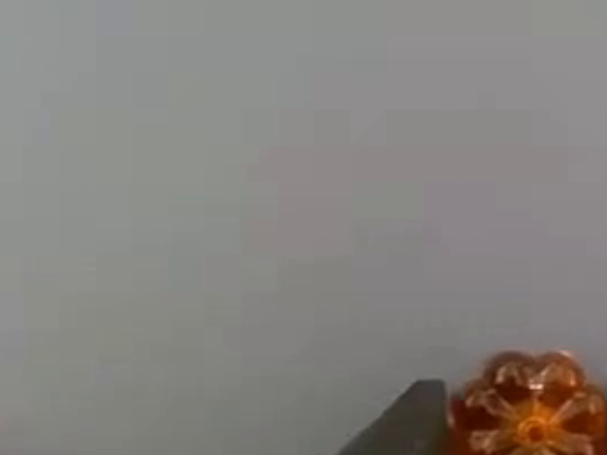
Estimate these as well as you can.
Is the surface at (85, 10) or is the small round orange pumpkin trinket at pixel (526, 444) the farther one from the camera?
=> the surface at (85, 10)
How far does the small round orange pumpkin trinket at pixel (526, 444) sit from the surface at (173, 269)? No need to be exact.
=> about 0.06 metres
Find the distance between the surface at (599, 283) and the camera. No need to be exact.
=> about 0.10 metres
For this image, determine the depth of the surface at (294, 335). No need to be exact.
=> about 0.11 metres
